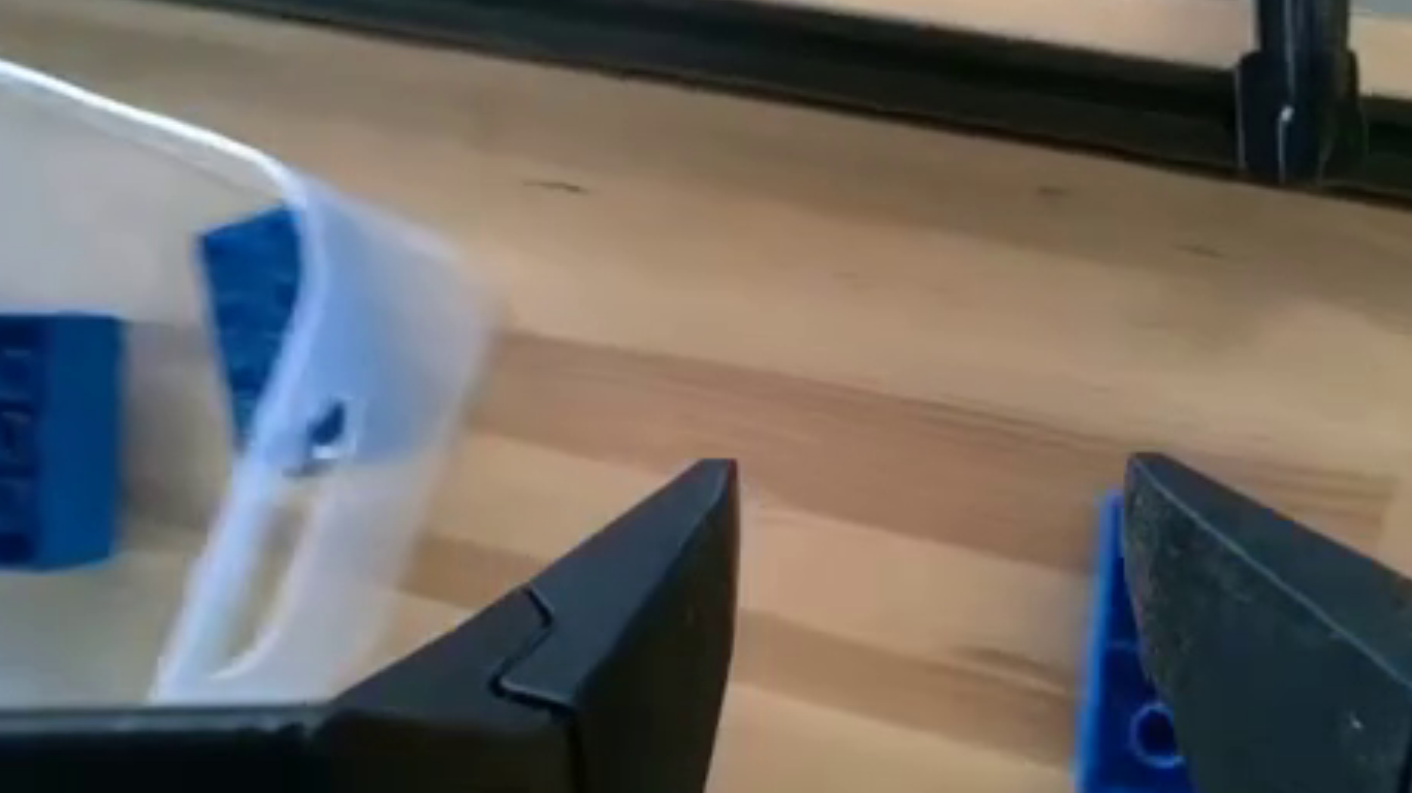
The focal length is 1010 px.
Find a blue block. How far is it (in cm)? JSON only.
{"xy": [32, 497], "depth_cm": 24.6}
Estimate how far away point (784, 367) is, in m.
0.253
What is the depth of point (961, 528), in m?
0.244
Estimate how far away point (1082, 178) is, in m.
0.247
